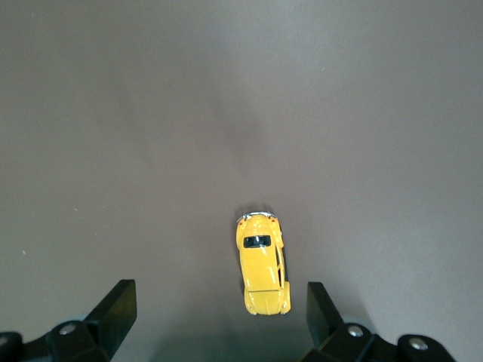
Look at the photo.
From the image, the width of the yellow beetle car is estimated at 1.7 inches.
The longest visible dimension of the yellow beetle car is 4.0 inches.
